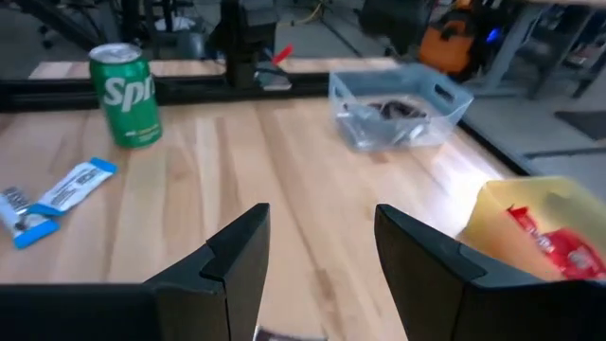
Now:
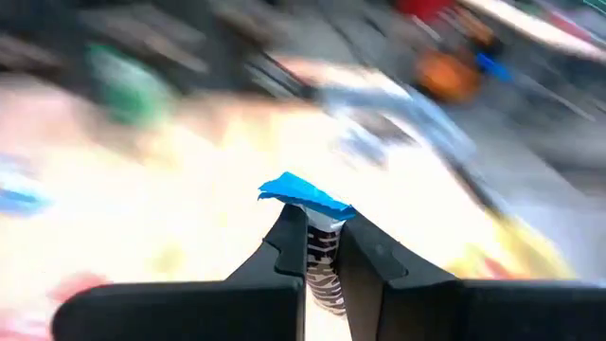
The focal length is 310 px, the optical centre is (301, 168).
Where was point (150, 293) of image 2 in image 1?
on the gripper
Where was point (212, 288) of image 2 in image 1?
on the gripper
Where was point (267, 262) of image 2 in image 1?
on the gripper
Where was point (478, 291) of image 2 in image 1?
on the gripper
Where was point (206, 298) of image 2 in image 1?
on the gripper
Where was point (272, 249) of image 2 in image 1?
on the gripper
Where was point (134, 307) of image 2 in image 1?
on the gripper
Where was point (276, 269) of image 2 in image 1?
on the gripper
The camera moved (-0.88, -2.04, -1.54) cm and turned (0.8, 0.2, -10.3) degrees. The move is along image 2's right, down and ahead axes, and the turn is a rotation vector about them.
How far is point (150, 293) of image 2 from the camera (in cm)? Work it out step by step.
In image 1: it moves with the camera, so can't triangulate
Estimated depth ≈ 3.4 cm
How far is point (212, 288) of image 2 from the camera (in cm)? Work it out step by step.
In image 1: it moves with the camera, so can't triangulate
Estimated depth ≈ 3.5 cm
